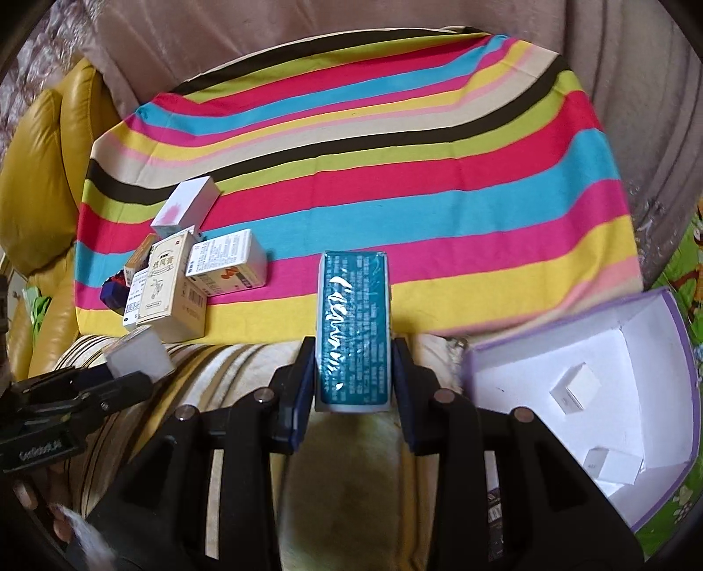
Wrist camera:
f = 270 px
Question: How far off is pixel (447, 371) from whoever took this picture in mm? No need to be exact.
Answer: 169mm

Question: How far off is the teal wrapped box seen at (354, 330) from whoever took this picture in mm? No need to be exact.
Answer: 105mm

Question: How far off is pixel (369, 242) from whoever took this picture in mm? No need to be exact.
Answer: 251mm

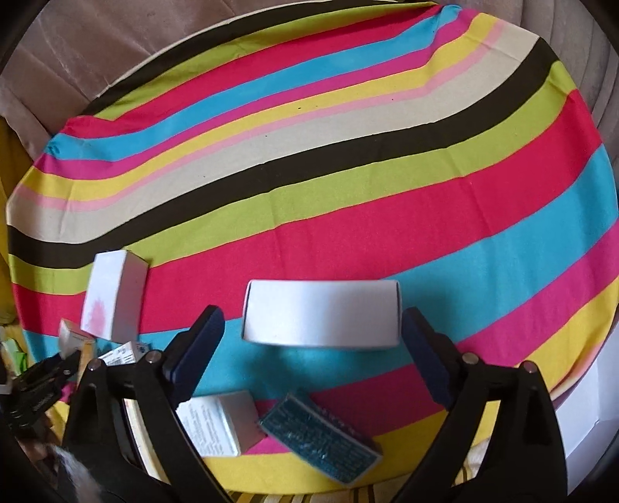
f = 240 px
Question: How far off is the printed white box seen at (220, 421) from whoever took this picture in mm? No need to be exact.
Answer: 95mm

Question: How far off is the plain white box seen at (320, 313) from whoever took this picture in mm? No need to be exact.
Answer: 117mm

Question: How far off is the teal box seen at (320, 441) from whoever took this picture in mm? No need to be exact.
Answer: 94mm

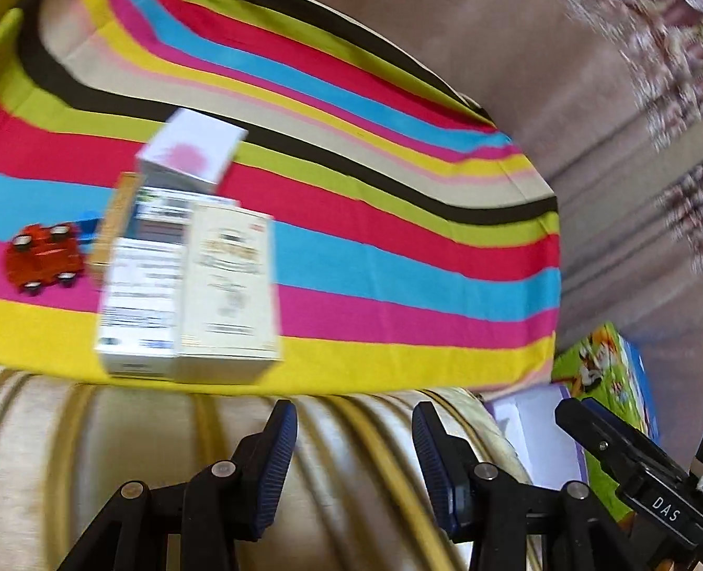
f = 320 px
Question: How far off is pixel (258, 549) from whoever took this picture in mm? No need to be exact.
Answer: 84mm

Question: How far off is the pink blot seen at (190, 152) from whoever took this picture in mm? No need to be exact.
Answer: 209mm

Question: How far off is pixel (465, 70) from whoever took this picture in mm? No need to be exact.
Answer: 575mm

